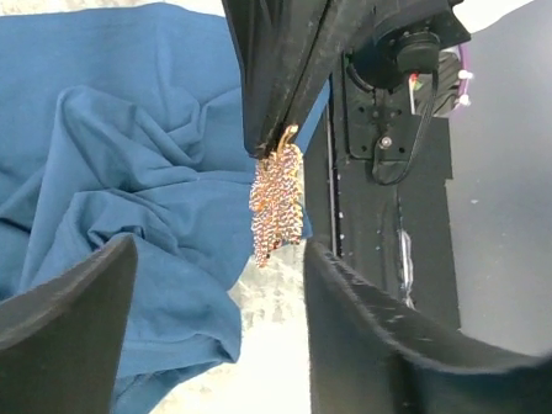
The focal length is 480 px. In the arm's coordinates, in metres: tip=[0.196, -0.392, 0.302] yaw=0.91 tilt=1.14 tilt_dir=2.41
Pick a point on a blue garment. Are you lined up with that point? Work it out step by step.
Blue garment: pixel (15, 142)
Going straight down, the gripper lands at: (189, 290)
Error right in the picture ≈ -0.155 m
Error up in the picture ≈ 0.129 m
Picture right, in the arm's axes = (cos(yaw), sin(yaw)) = (cos(0.91), sin(0.91)) = (0.614, 0.790)
Picture up, in the arm's axes = (-sin(yaw), cos(yaw)) = (-0.790, 0.614)
Move = error right * picture right + error up * picture up = -0.155 * (0.614, 0.790) + 0.129 * (-0.790, 0.614) = (-0.197, -0.043) m
Goal = tip + move = (0.196, -0.392) + (-0.197, -0.043) = (-0.001, -0.435) m
Distance to move = sqrt((-0.197)^2 + (-0.043)^2) = 0.202 m
Lined up (within 0.02 m)? 0.202 >= 0.02, so no
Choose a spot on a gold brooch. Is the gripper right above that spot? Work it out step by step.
Gold brooch: pixel (276, 192)
Going straight down, the gripper lands at: (189, 290)
Error right in the picture ≈ 0.018 m
Error up in the picture ≈ 0.019 m
Picture right, in the arm's axes = (cos(yaw), sin(yaw)) = (cos(0.91), sin(0.91)) = (0.614, 0.790)
Picture up, in the arm's axes = (-sin(yaw), cos(yaw)) = (-0.790, 0.614)
Move = error right * picture right + error up * picture up = 0.018 * (0.614, 0.790) + 0.019 * (-0.790, 0.614) = (-0.004, 0.026) m
Goal = tip + move = (0.196, -0.392) + (-0.004, 0.026) = (0.192, -0.366) m
Distance to move = sqrt((-0.004)^2 + 0.026^2) = 0.026 m
Lined up (within 0.02 m)? 0.026 >= 0.02, so no
